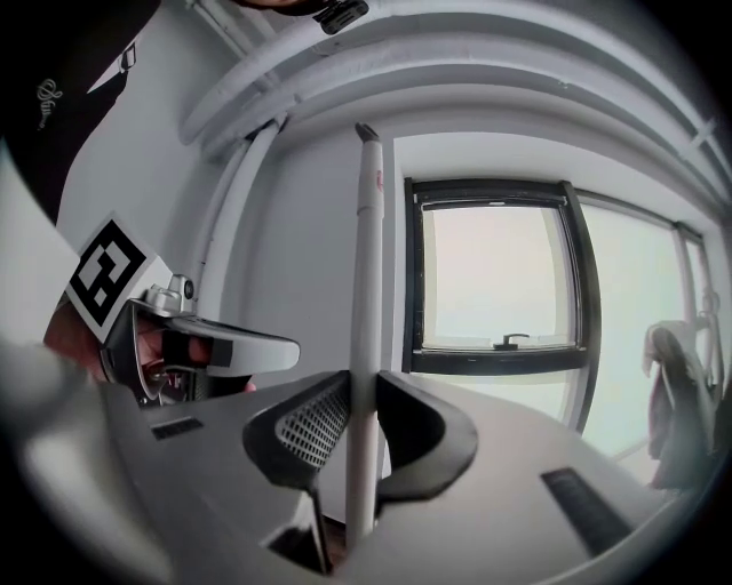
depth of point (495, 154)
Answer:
54.3 centimeters
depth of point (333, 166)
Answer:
65.9 centimeters
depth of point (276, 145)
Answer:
79.4 centimeters
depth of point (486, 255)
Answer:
72.8 centimeters
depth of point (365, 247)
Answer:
11.6 centimeters
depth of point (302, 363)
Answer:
56.8 centimeters
